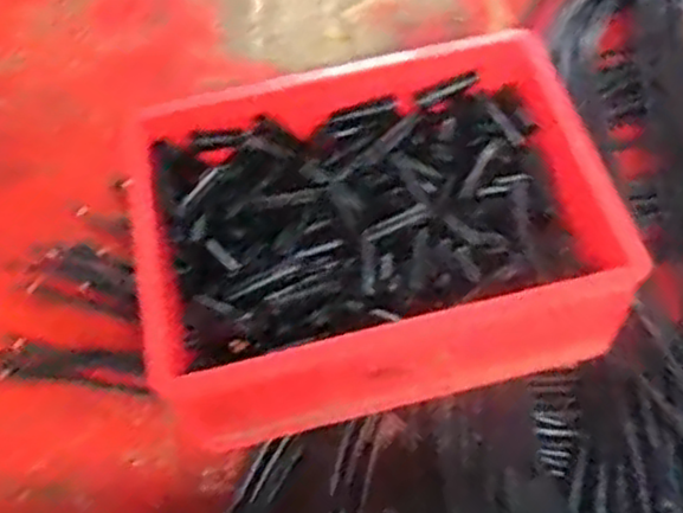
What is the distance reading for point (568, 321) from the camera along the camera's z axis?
2.347 ft

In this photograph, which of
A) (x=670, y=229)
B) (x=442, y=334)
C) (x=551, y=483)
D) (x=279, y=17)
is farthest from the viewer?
(x=279, y=17)

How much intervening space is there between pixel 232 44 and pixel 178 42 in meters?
0.065

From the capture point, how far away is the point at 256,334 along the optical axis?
71.4cm

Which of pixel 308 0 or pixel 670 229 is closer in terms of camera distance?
pixel 670 229

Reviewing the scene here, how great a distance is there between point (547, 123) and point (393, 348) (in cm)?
28.5

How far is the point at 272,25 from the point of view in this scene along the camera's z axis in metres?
1.042

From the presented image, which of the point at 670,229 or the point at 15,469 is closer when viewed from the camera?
the point at 15,469

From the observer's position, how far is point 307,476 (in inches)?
30.09

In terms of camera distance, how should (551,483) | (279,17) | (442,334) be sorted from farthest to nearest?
(279,17)
(551,483)
(442,334)

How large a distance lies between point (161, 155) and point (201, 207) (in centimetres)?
6.6

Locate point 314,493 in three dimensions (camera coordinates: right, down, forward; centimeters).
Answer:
(-2.4, 21.3, 75.9)

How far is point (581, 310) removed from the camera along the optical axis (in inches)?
27.64

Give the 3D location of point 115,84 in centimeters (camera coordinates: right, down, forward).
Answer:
(-26.5, -20.2, 99.4)

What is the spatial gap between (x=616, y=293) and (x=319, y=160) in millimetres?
312

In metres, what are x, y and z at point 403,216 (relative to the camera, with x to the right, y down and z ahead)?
(0.060, -0.039, 0.803)

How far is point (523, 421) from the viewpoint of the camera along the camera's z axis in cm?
77.8

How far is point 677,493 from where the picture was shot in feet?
2.464

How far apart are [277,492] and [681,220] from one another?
522 mm

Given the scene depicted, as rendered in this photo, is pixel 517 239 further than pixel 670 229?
No

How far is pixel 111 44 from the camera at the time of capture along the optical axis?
1.020 m

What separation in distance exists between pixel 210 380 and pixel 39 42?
0.567 meters

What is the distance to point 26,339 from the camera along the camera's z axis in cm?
85.8
